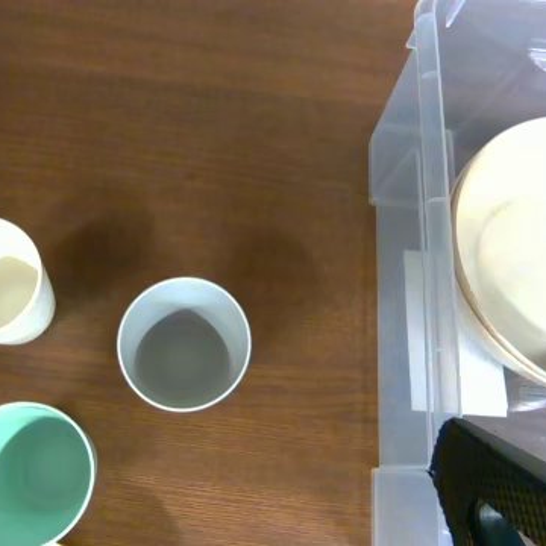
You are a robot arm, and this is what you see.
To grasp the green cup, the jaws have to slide left.
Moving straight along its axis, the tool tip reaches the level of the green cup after 17.6 centimetres.
